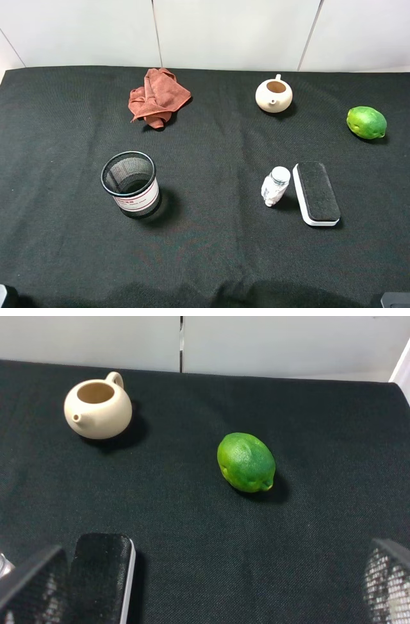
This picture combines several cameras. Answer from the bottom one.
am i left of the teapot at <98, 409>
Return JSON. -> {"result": false}
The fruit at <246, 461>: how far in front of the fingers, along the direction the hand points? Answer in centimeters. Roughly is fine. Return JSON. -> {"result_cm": 32}
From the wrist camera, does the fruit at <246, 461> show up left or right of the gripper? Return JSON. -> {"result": "right"}
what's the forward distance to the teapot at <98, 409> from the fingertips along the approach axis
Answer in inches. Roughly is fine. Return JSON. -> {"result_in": 15}
